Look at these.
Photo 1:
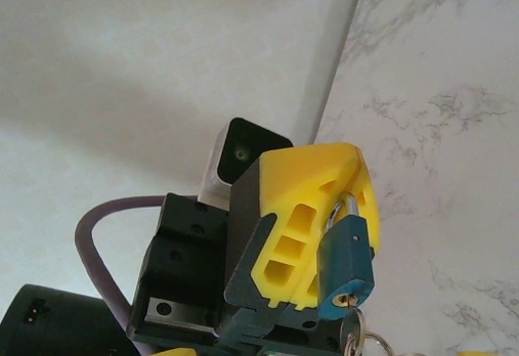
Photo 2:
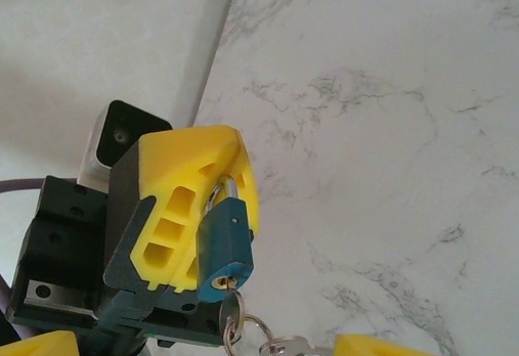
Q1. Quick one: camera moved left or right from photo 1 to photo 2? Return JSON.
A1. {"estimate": "right"}

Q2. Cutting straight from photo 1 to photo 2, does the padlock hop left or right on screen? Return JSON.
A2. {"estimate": "left"}

